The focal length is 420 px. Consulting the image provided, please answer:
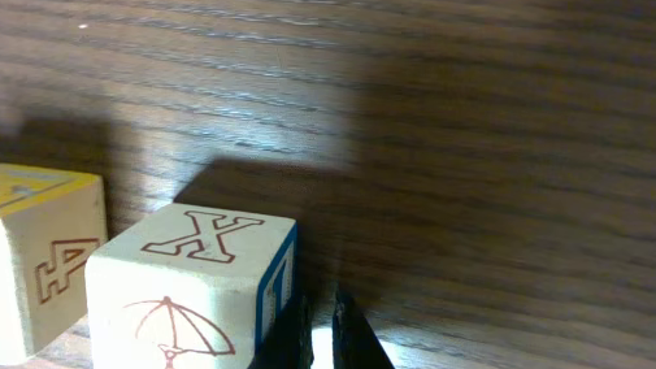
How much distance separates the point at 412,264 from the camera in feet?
0.302

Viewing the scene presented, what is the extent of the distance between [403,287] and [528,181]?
3.4cm

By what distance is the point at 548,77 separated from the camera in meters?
0.078

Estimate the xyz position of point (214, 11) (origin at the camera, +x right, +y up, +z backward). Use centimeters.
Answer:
(-2.3, 3.5, -8.4)

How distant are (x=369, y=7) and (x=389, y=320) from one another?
2.63 inches

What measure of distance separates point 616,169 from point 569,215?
0.012 m

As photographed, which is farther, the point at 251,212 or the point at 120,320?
the point at 251,212

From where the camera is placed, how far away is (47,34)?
0.090 metres

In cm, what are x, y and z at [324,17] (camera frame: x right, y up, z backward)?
(-0.1, 3.2, -8.1)

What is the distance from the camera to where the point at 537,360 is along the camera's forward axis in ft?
0.308

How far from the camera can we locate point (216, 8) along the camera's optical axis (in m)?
0.083

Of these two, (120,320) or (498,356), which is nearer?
(120,320)

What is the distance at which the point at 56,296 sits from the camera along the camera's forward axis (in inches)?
3.38

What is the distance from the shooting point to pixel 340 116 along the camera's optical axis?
8.6cm

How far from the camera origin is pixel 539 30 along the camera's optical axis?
7.6 cm

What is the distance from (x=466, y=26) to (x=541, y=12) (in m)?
0.013

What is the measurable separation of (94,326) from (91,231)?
2.8cm

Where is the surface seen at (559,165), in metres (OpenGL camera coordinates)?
(0.044, 0.004, -0.082)

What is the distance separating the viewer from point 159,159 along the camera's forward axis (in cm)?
9.4

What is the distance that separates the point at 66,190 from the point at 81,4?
0.131ft
